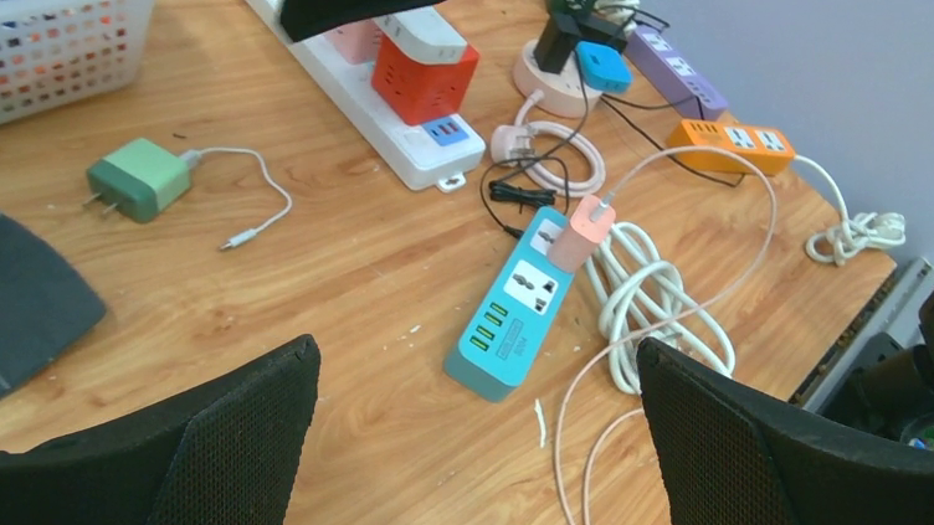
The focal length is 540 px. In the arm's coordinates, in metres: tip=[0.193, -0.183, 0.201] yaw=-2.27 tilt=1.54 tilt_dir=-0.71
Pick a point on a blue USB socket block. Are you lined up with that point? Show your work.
Blue USB socket block: pixel (491, 358)
Spot straight below the gripper: (365, 515)
Offset right in the picture ≈ 0.062 m
Offset up in the picture ≈ 0.094 m
Picture right, in the arm's axes = (cos(yaw), sin(yaw)) = (cos(-2.27), sin(-2.27)) = (-0.644, -0.765)
Picture up, in the arm's axes = (-sin(yaw), cos(yaw)) = (0.765, -0.644)
Move = offset right × picture right + offset up × picture up = 0.062 × (-0.644, -0.765) + 0.094 × (0.765, -0.644) = (0.032, -0.108) m
New position = tip + move = (0.193, -0.183) + (0.032, -0.108) = (0.225, -0.291) m
Length of the move = √(0.032² + (-0.108)²) = 0.113 m
Lined up (within 0.02 m)? 0.113 ≥ 0.02, so no
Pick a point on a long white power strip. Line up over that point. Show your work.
Long white power strip: pixel (429, 164)
Spot straight below the gripper: (365, 515)
Offset right in the picture ≈ 0.008 m
Offset up in the picture ≈ 0.256 m
Picture right, in the arm's axes = (cos(yaw), sin(yaw)) = (cos(-2.27), sin(-2.27)) = (-0.644, -0.765)
Picture up, in the arm's axes = (-sin(yaw), cos(yaw)) = (0.765, -0.644)
Move = offset right × picture right + offset up × picture up = 0.008 × (-0.644, -0.765) + 0.256 × (0.765, -0.644) = (0.191, -0.171) m
New position = tip + move = (0.193, -0.183) + (0.191, -0.171) = (0.384, -0.354) m
Length of the move = √(0.191² + (-0.171)²) = 0.256 m
Lined up before moving (within 0.02 m)? 0.256 ≥ 0.02, so no
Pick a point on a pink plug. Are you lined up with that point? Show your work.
Pink plug: pixel (585, 232)
Spot straight below the gripper: (365, 515)
Offset right in the picture ≈ 0.114 m
Offset up in the picture ≈ 0.175 m
Picture right, in the arm's axes = (cos(yaw), sin(yaw)) = (cos(-2.27), sin(-2.27)) = (-0.644, -0.765)
Picture up, in the arm's axes = (-sin(yaw), cos(yaw)) = (0.765, -0.644)
Move = offset right × picture right + offset up × picture up = 0.114 × (-0.644, -0.765) + 0.175 × (0.765, -0.644) = (0.060, -0.200) m
New position = tip + move = (0.193, -0.183) + (0.060, -0.200) = (0.253, -0.383) m
Length of the move = √(0.060² + (-0.200)²) = 0.209 m
Lined up (within 0.02 m)? 0.209 ≥ 0.02, so no
